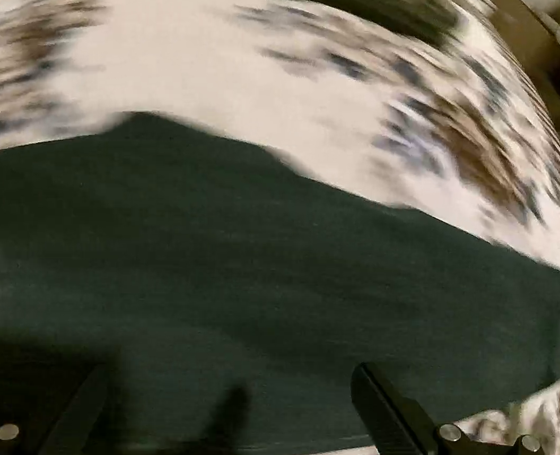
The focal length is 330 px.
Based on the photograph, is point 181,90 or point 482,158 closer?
point 181,90

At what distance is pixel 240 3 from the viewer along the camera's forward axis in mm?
284

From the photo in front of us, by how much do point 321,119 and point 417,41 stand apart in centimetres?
25.4

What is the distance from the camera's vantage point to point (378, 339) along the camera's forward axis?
228mm

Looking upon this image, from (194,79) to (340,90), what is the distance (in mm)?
124

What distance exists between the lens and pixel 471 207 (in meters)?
0.282

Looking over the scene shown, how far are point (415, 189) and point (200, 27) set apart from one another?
0.775ft

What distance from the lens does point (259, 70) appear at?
25.0 cm

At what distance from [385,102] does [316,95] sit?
0.244 ft

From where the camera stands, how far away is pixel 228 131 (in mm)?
221

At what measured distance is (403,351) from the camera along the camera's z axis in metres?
0.233

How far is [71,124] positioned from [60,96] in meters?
0.035

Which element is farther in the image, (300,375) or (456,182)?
(456,182)

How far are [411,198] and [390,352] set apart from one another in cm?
12.3

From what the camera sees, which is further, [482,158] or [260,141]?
[482,158]

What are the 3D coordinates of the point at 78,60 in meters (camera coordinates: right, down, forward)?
(-0.162, -0.152, 0.212)

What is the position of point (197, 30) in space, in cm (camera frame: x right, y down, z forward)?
(-6.7, -18.4, 25.3)

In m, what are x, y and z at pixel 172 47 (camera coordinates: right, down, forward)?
(-0.084, -0.159, 0.239)

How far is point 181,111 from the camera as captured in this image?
217 millimetres

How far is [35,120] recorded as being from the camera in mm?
186

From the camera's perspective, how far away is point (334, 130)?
24.8cm
